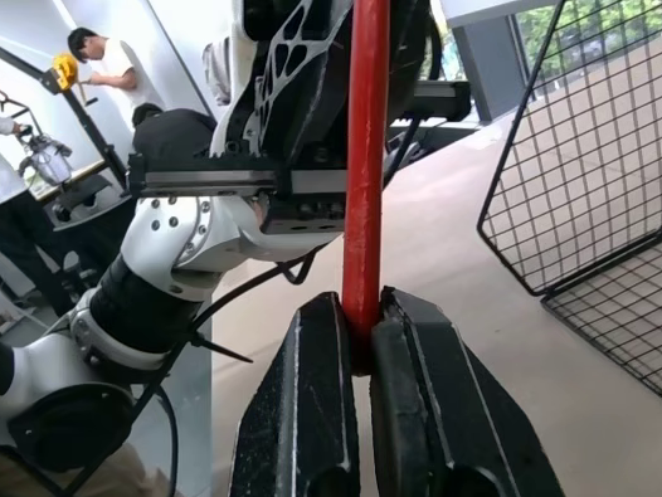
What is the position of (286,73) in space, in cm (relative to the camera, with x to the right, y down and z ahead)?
(-1.1, -4.4, 12.6)

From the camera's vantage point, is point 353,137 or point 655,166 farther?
point 655,166

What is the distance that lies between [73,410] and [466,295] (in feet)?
0.88

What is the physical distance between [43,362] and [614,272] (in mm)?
350

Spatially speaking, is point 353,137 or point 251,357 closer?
point 353,137

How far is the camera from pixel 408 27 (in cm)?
9.6

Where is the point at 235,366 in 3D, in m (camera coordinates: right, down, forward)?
(-0.080, 0.100, 0.412)

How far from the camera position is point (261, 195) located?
15.4 centimetres

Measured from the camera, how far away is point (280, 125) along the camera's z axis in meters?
0.14

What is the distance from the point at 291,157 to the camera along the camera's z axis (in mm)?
142

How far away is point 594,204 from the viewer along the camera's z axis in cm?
38.5

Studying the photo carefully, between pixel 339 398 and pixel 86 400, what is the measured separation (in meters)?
0.27

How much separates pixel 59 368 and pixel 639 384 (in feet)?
1.02

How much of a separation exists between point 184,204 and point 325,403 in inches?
8.26

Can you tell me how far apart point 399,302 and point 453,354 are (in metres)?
0.02

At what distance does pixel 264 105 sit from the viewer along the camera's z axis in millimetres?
147

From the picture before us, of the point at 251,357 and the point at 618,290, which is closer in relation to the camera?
the point at 618,290

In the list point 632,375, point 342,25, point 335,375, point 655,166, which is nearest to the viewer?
point 335,375

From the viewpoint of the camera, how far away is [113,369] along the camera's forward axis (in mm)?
288

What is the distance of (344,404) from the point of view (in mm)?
64

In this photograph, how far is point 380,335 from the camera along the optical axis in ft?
0.26

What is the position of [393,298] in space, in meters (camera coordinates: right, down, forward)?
(0.011, 0.009, 0.089)

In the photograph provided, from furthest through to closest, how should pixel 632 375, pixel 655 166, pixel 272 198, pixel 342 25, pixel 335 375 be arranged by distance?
pixel 655 166 → pixel 632 375 → pixel 272 198 → pixel 342 25 → pixel 335 375
